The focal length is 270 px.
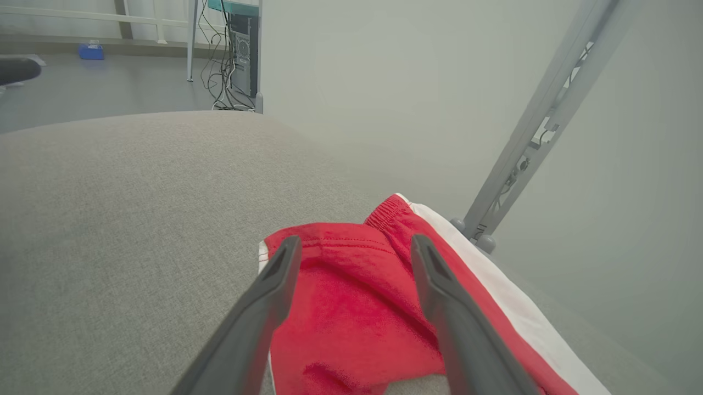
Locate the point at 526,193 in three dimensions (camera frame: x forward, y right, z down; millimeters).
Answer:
(505, 338, -2)

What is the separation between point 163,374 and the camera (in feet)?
0.530

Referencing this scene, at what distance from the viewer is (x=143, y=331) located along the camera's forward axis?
0.180 m

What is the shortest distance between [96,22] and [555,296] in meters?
2.484

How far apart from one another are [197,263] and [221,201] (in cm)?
9.5

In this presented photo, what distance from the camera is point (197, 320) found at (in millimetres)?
191

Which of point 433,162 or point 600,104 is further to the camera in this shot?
point 433,162

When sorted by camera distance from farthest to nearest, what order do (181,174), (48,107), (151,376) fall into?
1. (48,107)
2. (181,174)
3. (151,376)

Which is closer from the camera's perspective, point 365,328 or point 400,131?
point 365,328

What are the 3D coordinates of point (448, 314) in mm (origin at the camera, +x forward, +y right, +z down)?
(69, 26, 31)

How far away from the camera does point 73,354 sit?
161 mm

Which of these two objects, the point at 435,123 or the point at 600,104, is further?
the point at 435,123

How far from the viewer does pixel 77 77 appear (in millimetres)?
1318

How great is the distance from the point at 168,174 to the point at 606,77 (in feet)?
2.093

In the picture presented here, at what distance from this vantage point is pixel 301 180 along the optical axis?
1.290ft

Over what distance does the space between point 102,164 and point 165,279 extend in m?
0.220

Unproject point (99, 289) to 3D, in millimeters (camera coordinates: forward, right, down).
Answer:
(197, -189, 72)

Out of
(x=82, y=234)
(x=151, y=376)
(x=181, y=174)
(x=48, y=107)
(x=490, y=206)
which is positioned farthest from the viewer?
(x=48, y=107)

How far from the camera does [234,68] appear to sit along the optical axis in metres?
1.391

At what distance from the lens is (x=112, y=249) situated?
225 mm

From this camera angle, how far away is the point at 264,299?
73mm

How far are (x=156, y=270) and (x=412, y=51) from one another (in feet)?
1.996

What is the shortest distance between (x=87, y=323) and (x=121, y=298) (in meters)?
0.024
